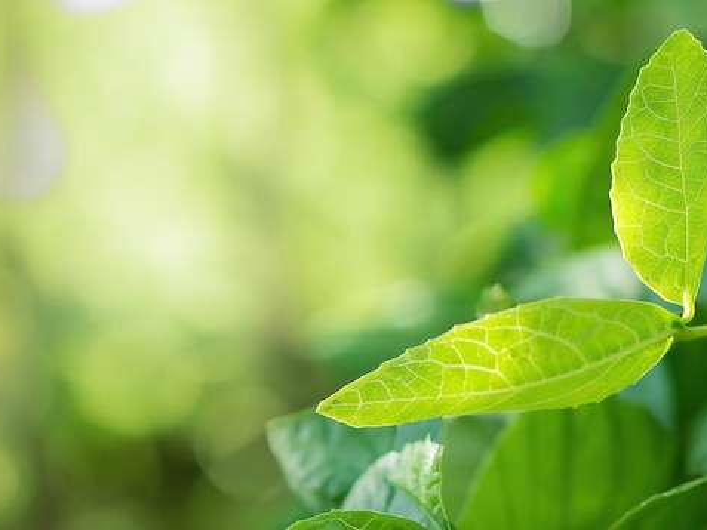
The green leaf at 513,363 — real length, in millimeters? Around 64 mm long.
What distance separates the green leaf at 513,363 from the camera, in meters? Roughly 0.246 m.
